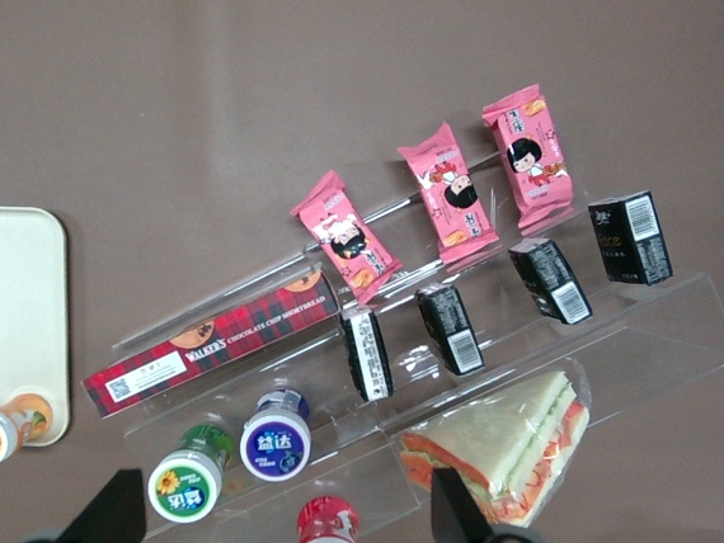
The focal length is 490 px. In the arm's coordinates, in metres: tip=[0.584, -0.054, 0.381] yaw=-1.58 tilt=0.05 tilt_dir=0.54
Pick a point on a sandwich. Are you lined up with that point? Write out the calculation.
Sandwich: at (508, 451)
Where the gripper would land: (324, 325)
Offset right in the picture ≈ 0.122 m
Offset up in the picture ≈ -0.056 m
Picture right, in the arm's axes = (cos(yaw), sin(yaw)) = (cos(-1.58), sin(-1.58)) = (-0.009, -1.000)
Picture up, in the arm's axes = (-sin(yaw), cos(yaw)) = (1.000, -0.009)
Move = offset right × picture right + offset up × picture up = 0.122 × (-0.009, -1.000) + (-0.056) × (1.000, -0.009) = (-0.057, -0.121) m
Goal = tip + move = (0.584, -0.054) + (-0.057, -0.121) = (0.527, -0.175) m
Length of the move = √((-0.057)² + (-0.121)²) = 0.134 m
Lined up (within 0.02 m)? 0.134 ≥ 0.02, so no
